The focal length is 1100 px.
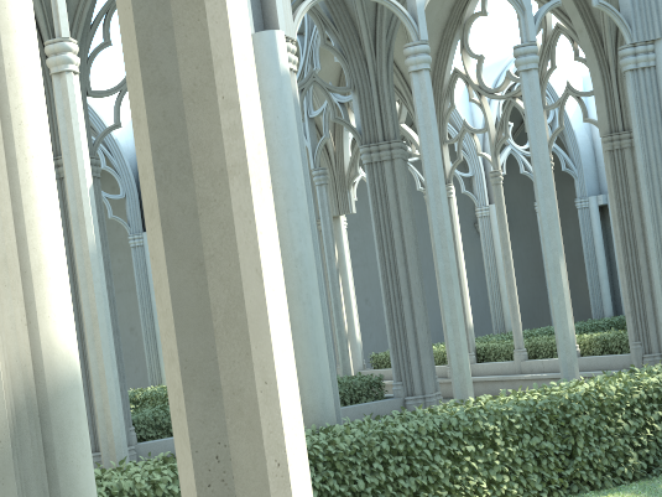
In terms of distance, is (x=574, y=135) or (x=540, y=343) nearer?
(x=540, y=343)

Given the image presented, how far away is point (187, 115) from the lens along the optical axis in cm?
155

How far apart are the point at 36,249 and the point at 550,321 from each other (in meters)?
31.8

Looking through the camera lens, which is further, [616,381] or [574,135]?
[574,135]

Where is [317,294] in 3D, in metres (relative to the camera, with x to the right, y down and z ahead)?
(-0.11, 0.36, 8.73)

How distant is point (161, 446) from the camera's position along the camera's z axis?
13.0m

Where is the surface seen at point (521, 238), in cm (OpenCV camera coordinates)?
(567, -27, 3365)

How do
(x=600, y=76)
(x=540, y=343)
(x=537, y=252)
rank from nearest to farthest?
(x=600, y=76), (x=540, y=343), (x=537, y=252)

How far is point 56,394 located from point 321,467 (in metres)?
4.87

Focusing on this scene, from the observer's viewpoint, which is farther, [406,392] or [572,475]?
[406,392]

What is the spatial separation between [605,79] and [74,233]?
39.0 feet

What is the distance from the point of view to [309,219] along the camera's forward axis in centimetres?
903

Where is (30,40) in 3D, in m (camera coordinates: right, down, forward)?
(-0.86, -0.60, 3.13)

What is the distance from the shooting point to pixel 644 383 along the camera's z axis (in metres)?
9.59

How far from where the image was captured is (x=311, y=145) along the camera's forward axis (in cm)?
1680

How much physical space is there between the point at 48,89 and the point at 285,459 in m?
12.0

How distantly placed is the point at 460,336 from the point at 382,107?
20.4 ft

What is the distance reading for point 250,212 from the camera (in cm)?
154

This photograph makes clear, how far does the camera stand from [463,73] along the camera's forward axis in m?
21.0

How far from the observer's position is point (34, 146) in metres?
3.06

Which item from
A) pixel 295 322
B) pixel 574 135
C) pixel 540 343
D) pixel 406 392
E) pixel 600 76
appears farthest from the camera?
pixel 574 135

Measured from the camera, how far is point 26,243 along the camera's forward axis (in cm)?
300

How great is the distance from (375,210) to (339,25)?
8.42ft
